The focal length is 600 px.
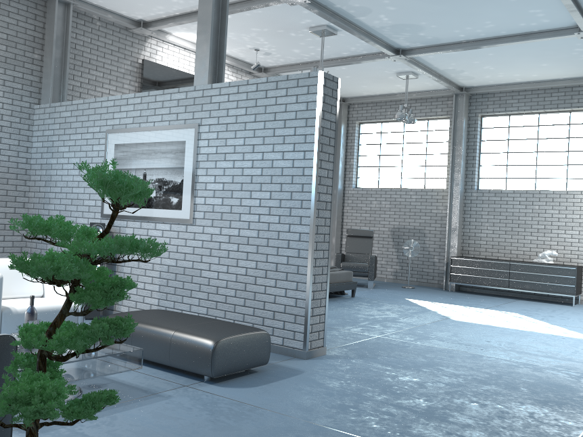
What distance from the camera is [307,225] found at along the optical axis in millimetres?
5213

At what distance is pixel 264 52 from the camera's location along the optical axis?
10109mm

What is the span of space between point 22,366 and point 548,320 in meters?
7.83

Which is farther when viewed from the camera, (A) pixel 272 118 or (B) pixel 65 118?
(B) pixel 65 118

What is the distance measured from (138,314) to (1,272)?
4.44ft

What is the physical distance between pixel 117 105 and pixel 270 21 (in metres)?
2.82

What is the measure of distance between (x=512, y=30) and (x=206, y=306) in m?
5.73

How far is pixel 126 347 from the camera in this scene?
3.95 metres

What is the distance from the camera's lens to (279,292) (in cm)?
536

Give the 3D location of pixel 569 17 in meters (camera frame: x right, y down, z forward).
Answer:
(3.58, -2.59, 7.65)

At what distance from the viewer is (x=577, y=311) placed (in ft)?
31.2

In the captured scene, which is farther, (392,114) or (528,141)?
(392,114)

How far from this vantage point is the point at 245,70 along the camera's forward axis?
1112 cm

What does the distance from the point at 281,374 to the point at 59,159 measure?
4431mm

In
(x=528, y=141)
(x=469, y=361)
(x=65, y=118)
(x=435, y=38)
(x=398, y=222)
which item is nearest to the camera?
(x=469, y=361)

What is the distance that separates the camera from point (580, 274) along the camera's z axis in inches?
408

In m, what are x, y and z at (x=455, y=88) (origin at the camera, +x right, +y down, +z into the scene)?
(3.14, -2.49, 11.40)

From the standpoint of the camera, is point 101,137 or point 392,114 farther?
point 392,114

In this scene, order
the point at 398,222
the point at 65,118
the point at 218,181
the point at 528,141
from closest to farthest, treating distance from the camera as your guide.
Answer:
the point at 218,181 < the point at 65,118 < the point at 528,141 < the point at 398,222

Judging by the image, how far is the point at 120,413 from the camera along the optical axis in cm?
355

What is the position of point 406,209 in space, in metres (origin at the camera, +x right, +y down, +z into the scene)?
(2.43, -0.19, 12.62)

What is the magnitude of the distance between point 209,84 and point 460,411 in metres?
3.84

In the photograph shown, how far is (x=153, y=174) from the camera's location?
6.40 meters
